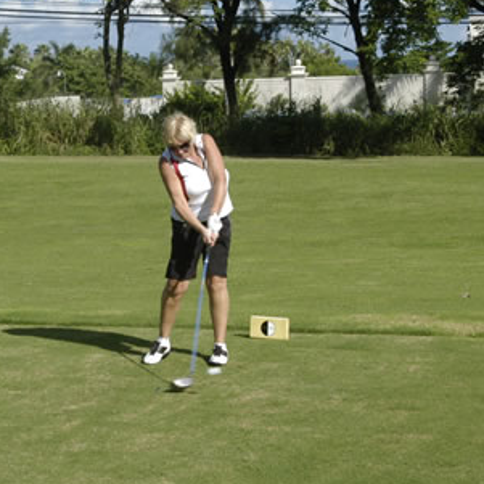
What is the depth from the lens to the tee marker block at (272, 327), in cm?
986.7
